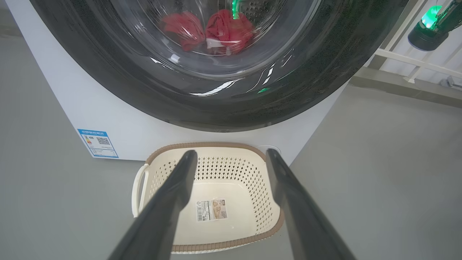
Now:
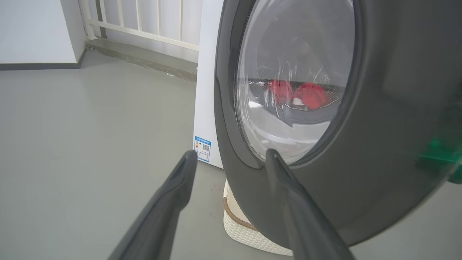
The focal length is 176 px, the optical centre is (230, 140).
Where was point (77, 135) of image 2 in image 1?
out of view
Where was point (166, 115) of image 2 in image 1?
[46, 103]
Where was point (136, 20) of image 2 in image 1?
out of view
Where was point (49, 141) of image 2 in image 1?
out of view
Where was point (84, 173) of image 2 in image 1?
out of view
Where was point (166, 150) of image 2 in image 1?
[51, 157]
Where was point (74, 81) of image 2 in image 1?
out of view
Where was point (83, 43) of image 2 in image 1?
out of view
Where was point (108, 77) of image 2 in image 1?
out of view
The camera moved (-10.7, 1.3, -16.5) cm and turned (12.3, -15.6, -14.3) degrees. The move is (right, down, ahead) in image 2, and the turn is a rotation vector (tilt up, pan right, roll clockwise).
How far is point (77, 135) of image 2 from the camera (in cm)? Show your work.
In image 1: out of view, so can't triangulate
Estimated depth ≈ 76.9 cm
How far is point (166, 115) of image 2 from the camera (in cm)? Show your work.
In image 1: (46, 103)
Lens distortion: too large to triangulate
Estimated depth ≈ 101.8 cm
